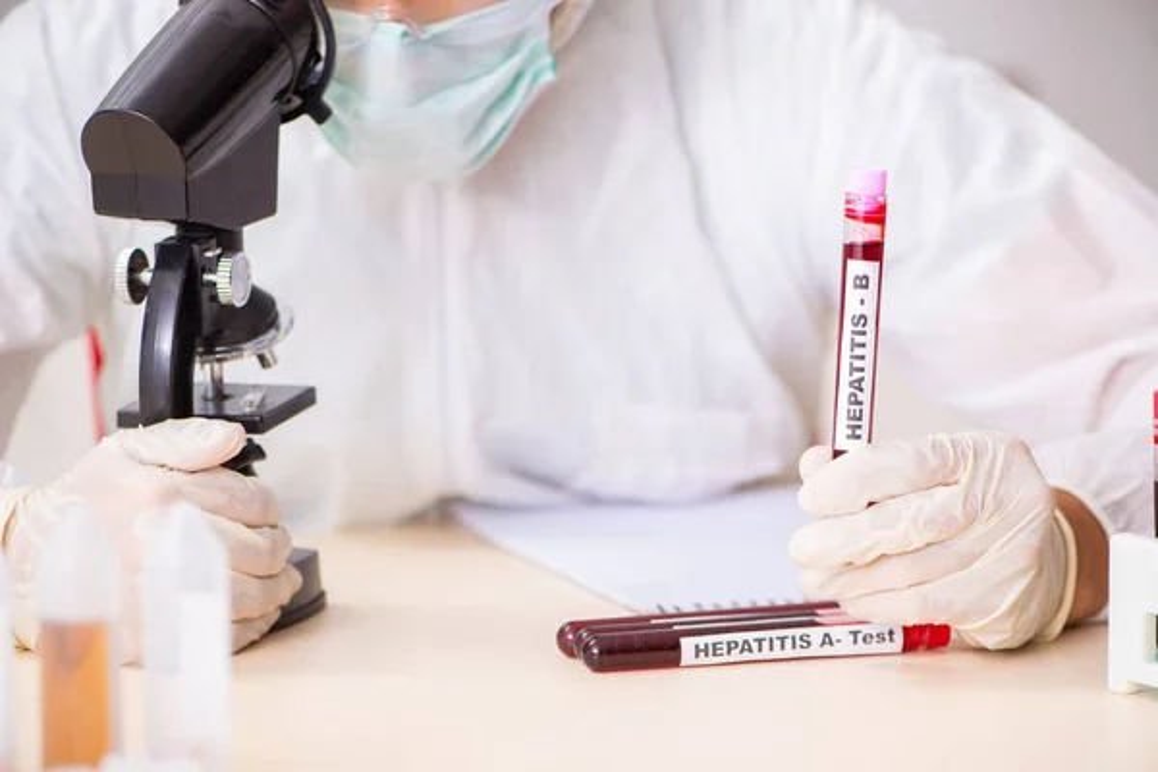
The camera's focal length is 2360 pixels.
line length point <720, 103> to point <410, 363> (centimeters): 21
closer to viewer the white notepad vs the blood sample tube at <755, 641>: blood sample tube
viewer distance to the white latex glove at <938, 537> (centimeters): 95
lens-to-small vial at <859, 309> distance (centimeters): 91
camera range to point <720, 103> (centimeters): 124
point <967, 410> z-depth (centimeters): 121
